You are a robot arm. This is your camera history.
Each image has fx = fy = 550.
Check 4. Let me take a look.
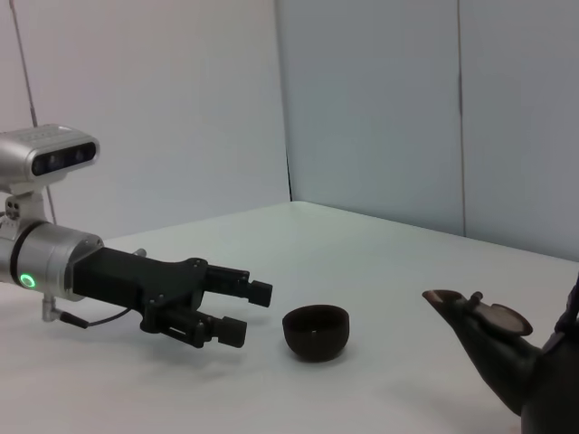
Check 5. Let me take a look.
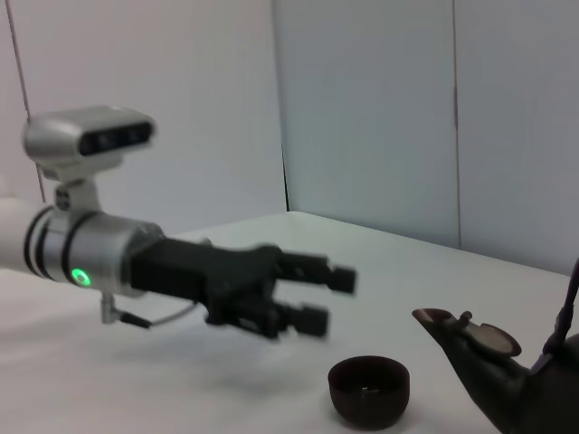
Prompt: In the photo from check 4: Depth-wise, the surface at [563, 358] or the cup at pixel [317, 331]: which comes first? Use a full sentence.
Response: Between the surface at [563, 358] and the cup at pixel [317, 331], the one closer to the camera is the surface at [563, 358].

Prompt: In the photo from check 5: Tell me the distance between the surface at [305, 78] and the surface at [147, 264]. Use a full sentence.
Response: In the real scene, the surface at [305, 78] and the surface at [147, 264] are separated by 595 millimetres, point to point.

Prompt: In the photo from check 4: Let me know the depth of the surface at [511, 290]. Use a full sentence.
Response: The camera sees the surface at [511, 290] at a depth of 519 millimetres.

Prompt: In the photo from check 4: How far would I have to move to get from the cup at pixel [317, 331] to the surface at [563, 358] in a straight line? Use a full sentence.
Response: The vector from the cup at pixel [317, 331] to the surface at [563, 358] has a length of 204 millimetres.

